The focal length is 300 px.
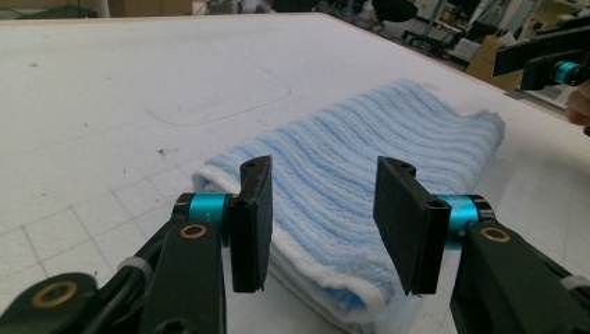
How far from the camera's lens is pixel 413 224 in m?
0.08

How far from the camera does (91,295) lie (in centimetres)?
5.2

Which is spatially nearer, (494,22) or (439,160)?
(439,160)

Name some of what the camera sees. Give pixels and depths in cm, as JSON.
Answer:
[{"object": "towel", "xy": [362, 146], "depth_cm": 23.3}]

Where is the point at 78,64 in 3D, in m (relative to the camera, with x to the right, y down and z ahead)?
(-0.191, -0.090, 0.264)

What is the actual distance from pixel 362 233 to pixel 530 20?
4.09 meters

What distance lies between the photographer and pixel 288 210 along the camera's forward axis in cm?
16.9

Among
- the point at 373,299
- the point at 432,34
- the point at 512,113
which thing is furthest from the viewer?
the point at 432,34

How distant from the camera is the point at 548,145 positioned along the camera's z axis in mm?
350

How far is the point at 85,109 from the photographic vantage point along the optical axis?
21.8 centimetres

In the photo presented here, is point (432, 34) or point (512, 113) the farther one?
point (432, 34)

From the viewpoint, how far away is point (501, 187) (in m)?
0.26

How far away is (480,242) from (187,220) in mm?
68

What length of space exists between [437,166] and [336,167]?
83 millimetres

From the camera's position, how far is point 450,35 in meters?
3.31

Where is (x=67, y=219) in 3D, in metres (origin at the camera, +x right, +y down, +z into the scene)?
(-0.113, 0.026, 0.148)

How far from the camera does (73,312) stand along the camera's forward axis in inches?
1.90
